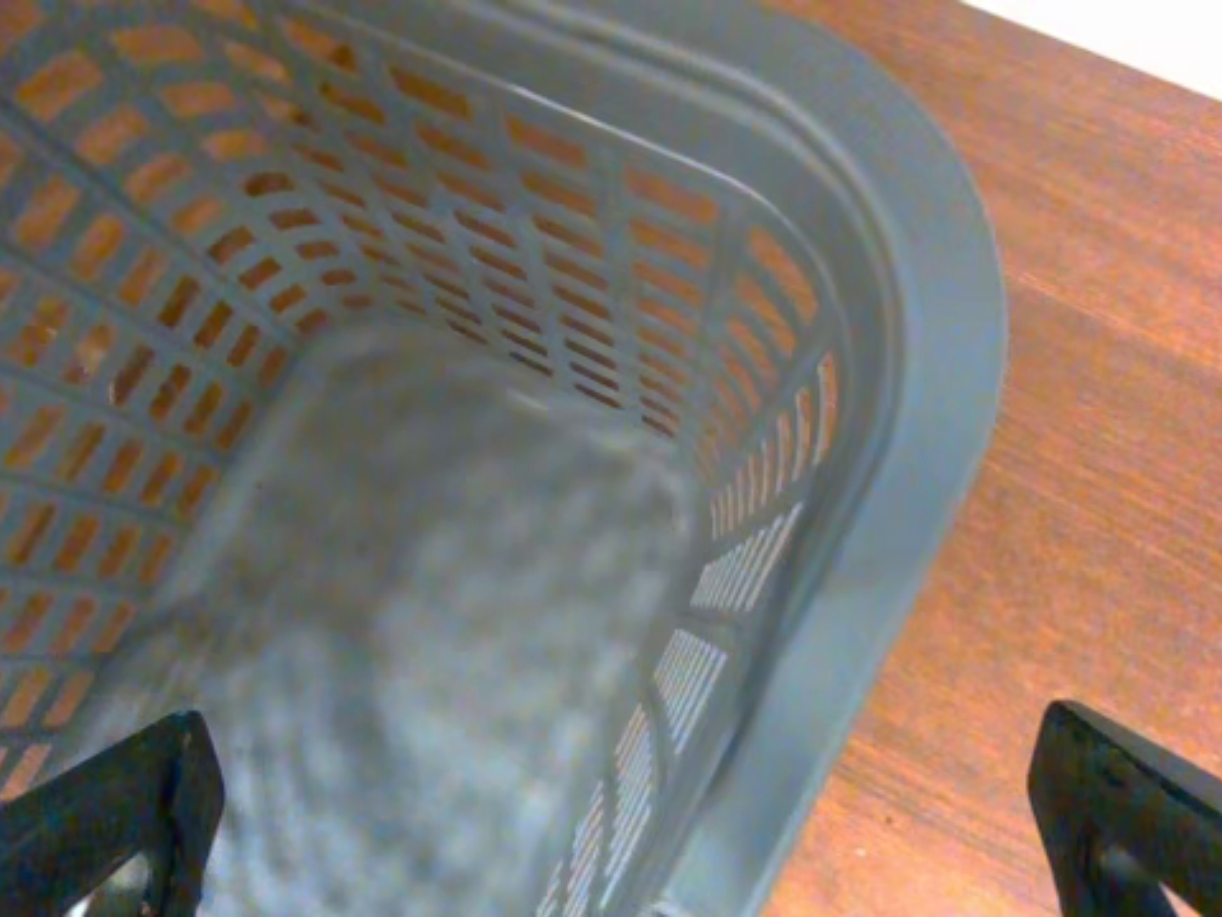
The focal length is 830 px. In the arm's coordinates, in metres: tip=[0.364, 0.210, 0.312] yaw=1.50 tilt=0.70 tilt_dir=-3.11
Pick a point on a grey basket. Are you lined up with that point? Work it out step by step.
Grey basket: at (625, 187)
Going straight down, the gripper lands at: (685, 685)
Offset right in the image ≈ -0.009 m
Offset up in the image ≈ 0.128 m
Image right, in the arm's axes = (cos(yaw), sin(yaw)) = (cos(1.50), sin(1.50)) = (0.071, 0.997)
Image up, in the arm's axes = (-sin(yaw), cos(yaw)) = (-0.997, 0.071)
Move = offset right × image right + offset up × image up = -0.009 × (0.071, 0.997) + 0.128 × (-0.997, 0.071) = (-0.128, 0.000) m
Target = tip + move = (0.364, 0.210) + (-0.128, 0.000) = (0.236, 0.210) m
Length of the move = √((-0.128)² + 0.000²) = 0.128 m
Lined up (within 0.02 m)? 0.128 ≥ 0.02, so no
